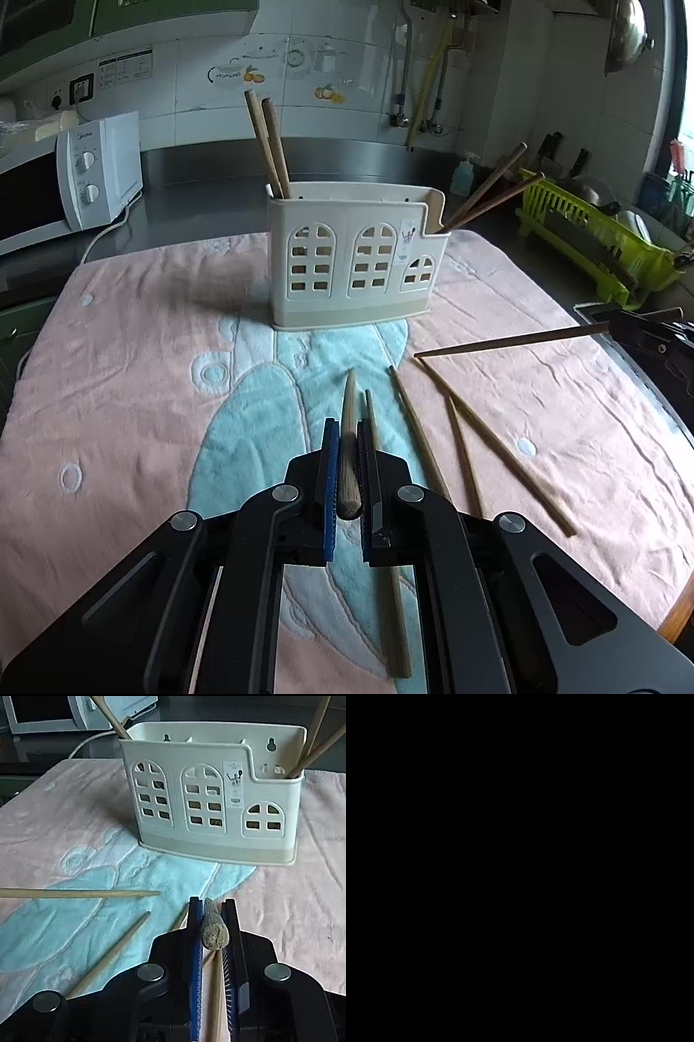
Which is nearest the camera out of point (342, 985) and the cream utensil holder @ (217, 795)? -> point (342, 985)
Which is nearest the camera out of point (320, 819) and point (215, 803)? -> point (215, 803)
Which is nearest the camera out of point (39, 1039) and point (259, 863)? -> point (39, 1039)
Which is nearest the camera out of point (176, 1004) and point (200, 700)? -> point (176, 1004)
Compute the norm of the vector from point (215, 803) to the cream utensil holder @ (217, 795). -> approx. 1.0 centimetres
